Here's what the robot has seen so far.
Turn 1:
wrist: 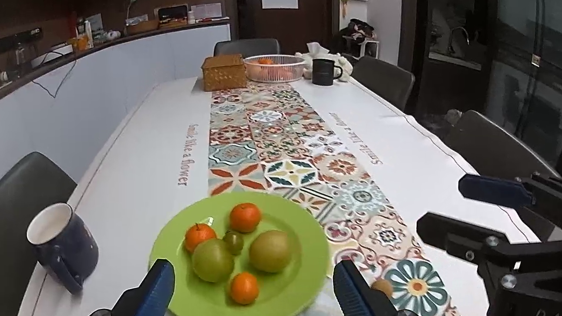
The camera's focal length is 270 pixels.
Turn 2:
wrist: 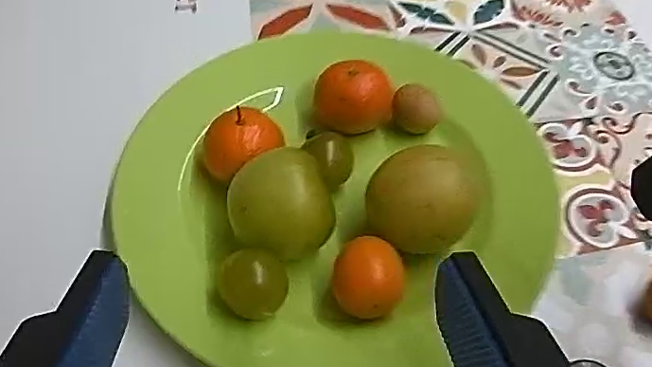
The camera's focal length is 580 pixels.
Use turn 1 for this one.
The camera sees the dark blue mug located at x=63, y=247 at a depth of 263mm.
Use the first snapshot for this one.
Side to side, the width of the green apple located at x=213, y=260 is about 46mm.
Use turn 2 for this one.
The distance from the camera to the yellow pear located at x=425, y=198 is 234mm.
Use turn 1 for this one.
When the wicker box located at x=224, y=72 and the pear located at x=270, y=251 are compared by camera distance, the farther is the wicker box.
